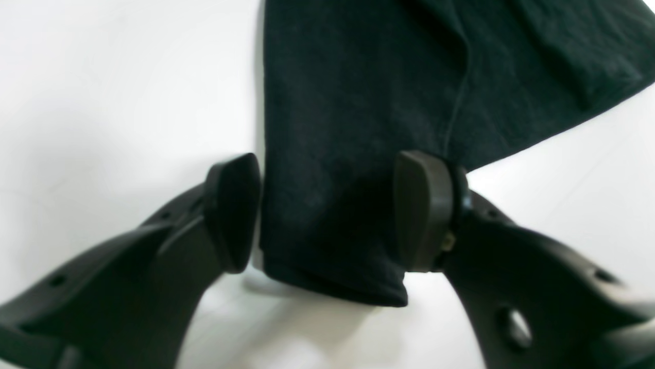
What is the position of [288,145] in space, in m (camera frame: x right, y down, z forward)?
(-0.016, -0.016, 0.118)

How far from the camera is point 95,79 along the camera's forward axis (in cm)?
11.5

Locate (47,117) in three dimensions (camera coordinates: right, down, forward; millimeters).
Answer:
(-111, -27, 112)

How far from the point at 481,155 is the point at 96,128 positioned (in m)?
0.170

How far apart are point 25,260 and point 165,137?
69 millimetres

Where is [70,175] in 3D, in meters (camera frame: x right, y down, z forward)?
(-0.100, -0.003, 0.110)

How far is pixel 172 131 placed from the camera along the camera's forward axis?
0.113 m

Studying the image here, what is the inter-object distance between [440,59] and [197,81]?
0.371 ft

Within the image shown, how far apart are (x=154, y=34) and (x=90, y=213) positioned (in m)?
0.077

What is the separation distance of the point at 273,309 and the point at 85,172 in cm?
9.1

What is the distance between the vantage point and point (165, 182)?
0.363 feet

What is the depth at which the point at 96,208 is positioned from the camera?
10.9cm

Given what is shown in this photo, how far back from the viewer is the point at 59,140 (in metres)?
0.111

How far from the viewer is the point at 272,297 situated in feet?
0.376

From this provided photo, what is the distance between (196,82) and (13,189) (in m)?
0.081

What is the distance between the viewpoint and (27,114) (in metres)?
0.112

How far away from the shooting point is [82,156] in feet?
0.363

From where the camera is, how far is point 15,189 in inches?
4.26
